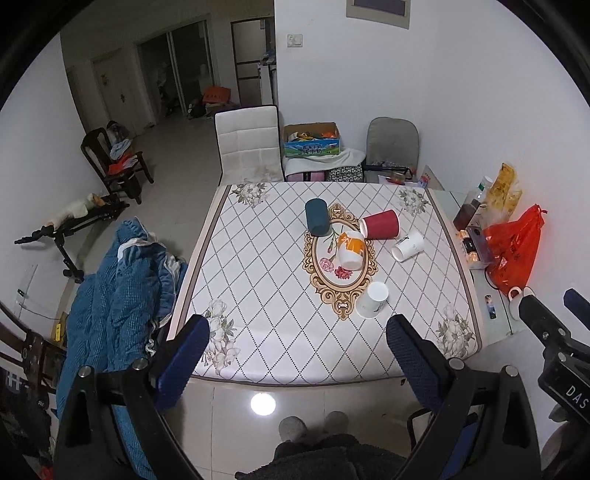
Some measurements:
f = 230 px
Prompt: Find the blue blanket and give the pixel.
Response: (118,288)

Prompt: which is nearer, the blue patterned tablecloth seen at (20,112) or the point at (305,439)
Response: I don't see the blue patterned tablecloth anywhere in the frame.

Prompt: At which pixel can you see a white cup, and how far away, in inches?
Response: (408,246), 23.6 inches

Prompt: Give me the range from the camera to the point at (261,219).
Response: Roughly 29.1 inches.

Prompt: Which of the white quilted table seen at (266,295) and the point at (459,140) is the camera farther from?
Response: The point at (459,140) is deeper.

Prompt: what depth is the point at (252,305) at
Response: It's 22.1 inches away.

